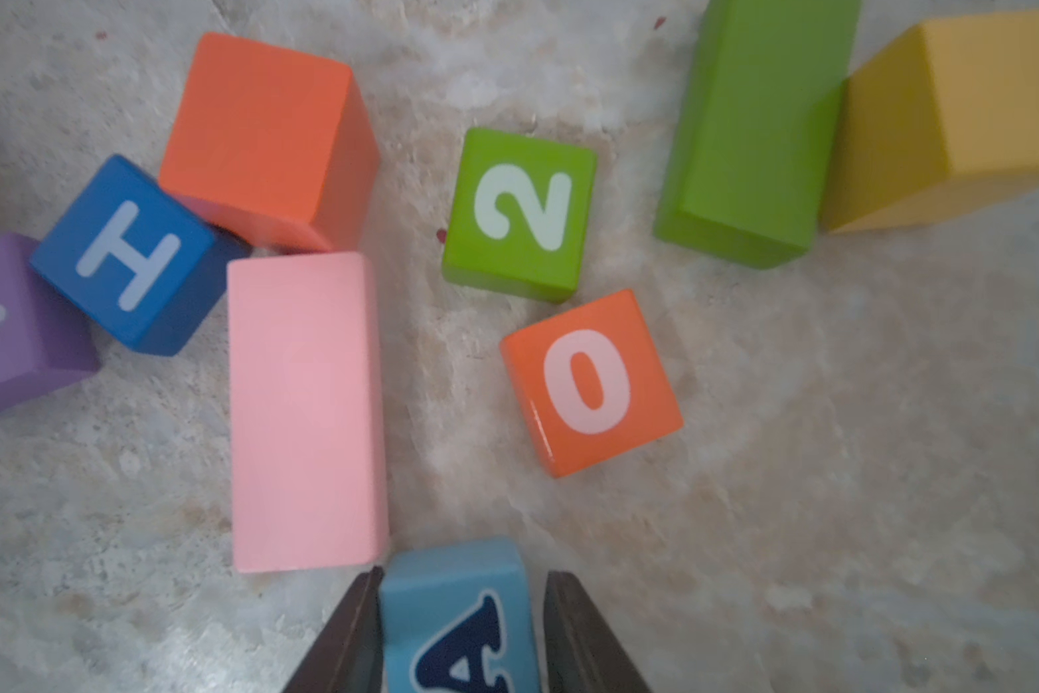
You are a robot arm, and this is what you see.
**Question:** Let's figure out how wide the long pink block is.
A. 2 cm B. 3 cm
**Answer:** B.

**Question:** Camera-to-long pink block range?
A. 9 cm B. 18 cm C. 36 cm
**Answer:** A.

